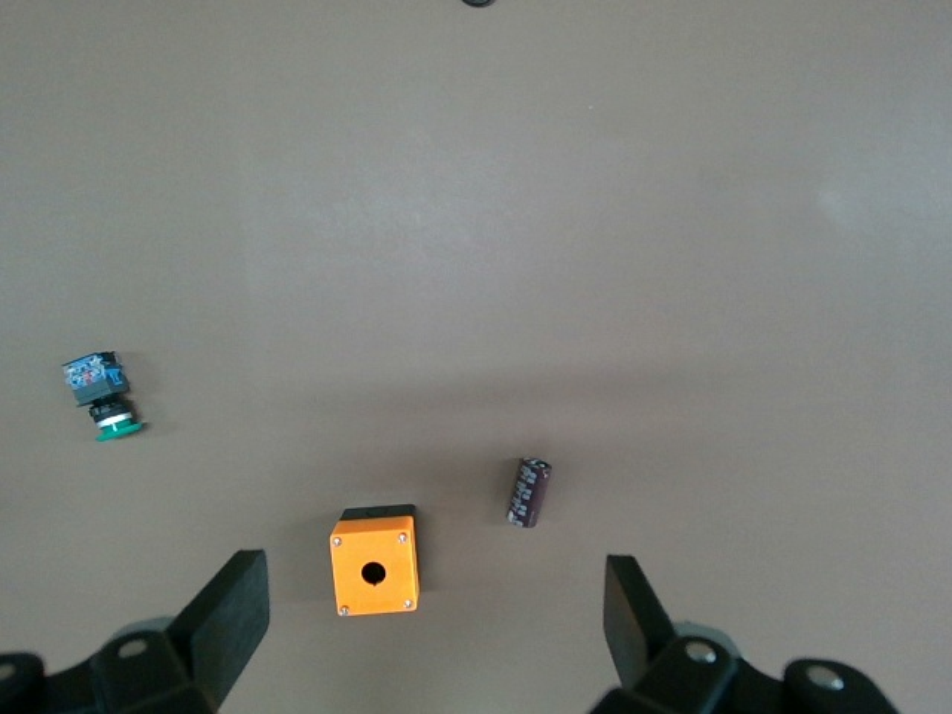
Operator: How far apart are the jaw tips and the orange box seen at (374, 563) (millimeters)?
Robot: 391 mm.
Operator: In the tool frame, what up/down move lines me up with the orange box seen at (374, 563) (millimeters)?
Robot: Down 167 mm.
